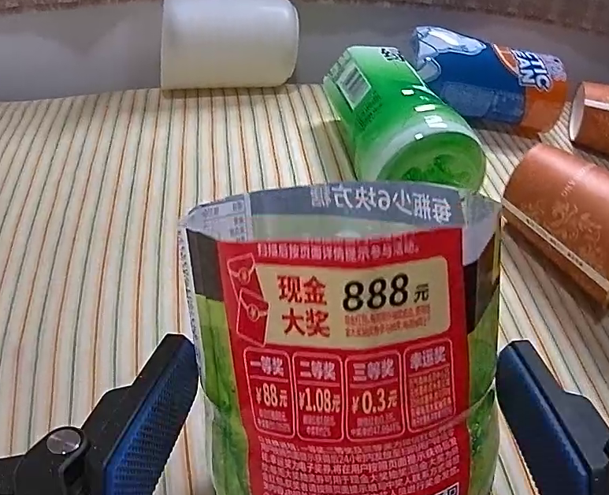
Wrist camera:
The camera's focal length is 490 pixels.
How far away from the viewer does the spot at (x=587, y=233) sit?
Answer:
21.0 cm
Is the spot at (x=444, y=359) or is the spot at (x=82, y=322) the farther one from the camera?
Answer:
The spot at (x=82, y=322)
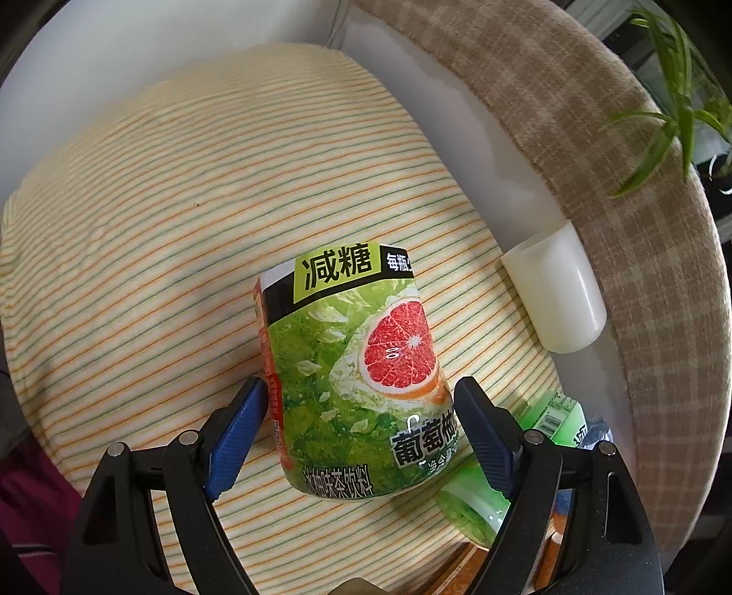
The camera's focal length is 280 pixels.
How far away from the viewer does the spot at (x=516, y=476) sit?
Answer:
5.9 cm
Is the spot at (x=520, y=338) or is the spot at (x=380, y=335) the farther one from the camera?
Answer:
The spot at (x=520, y=338)
